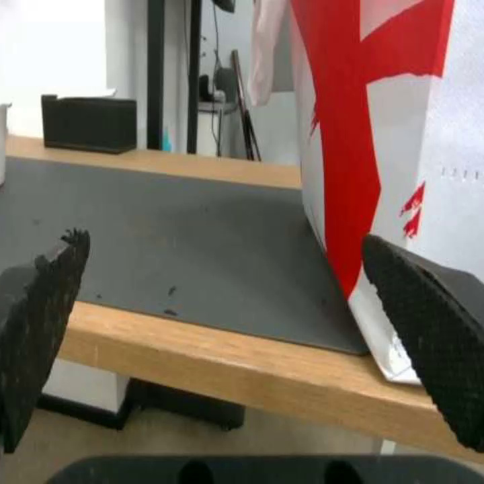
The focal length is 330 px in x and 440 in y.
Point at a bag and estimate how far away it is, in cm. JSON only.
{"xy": [408, 85], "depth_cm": 17.8}
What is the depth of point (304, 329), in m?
0.256
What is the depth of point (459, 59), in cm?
16.7
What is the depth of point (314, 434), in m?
1.187
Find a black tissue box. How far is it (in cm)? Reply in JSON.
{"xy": [76, 123], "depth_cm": 78.6}
